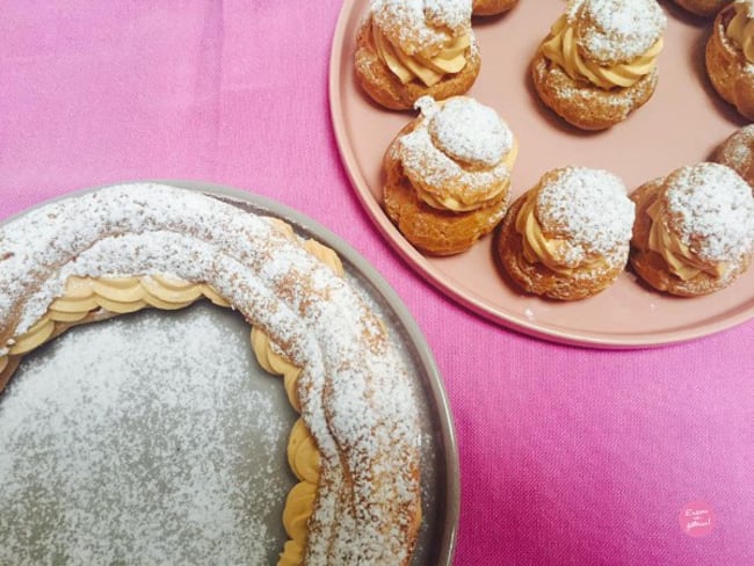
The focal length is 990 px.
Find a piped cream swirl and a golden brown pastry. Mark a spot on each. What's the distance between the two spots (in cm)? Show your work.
Piped cream swirl: pixel (592, 69), depth ≈ 41.7 cm
Golden brown pastry: pixel (449, 174), depth ≈ 38.1 cm
Gap across the image ≈ 7.9 cm
Depth gap = 41.7 − 38.1 = 3.6 cm
Total distance = √(gap across the image² + depth gap²) = √(7.9² + 3.6²) = 8.7 cm
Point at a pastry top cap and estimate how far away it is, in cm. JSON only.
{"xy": [585, 209], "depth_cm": 38.1}
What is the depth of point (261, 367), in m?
0.38
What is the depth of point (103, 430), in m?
0.37
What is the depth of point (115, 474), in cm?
36.9
